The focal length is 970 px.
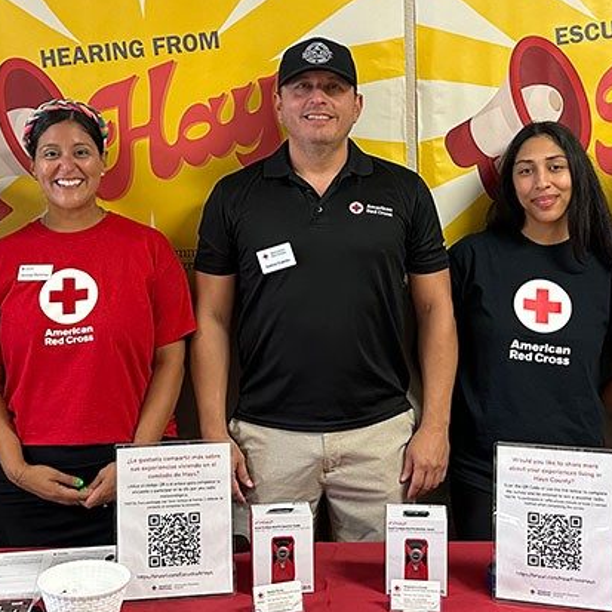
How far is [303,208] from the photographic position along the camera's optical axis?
218 cm

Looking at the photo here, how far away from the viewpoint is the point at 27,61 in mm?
2352

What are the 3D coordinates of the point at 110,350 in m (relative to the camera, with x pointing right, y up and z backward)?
(-0.42, -0.09, -2.11)

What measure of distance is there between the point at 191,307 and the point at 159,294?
0.31 feet

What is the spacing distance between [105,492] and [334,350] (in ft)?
1.88

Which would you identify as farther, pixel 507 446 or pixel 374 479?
pixel 374 479

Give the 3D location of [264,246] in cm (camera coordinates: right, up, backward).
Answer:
(-9, 13, -217)

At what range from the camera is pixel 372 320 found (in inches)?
85.7

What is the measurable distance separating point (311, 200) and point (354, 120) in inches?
8.9

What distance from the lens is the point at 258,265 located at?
2178 mm

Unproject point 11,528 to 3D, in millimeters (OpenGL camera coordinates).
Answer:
(-652, -488, -2202)

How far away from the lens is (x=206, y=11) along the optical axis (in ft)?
7.70

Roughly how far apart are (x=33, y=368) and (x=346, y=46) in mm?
1057

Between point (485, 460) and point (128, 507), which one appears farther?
point (485, 460)

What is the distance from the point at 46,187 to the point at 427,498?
119 cm

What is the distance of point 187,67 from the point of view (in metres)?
2.37

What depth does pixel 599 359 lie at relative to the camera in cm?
222

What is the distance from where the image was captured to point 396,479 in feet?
7.30

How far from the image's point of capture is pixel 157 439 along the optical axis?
2.18 meters

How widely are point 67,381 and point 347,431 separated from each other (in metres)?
0.62

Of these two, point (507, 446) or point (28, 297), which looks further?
point (28, 297)
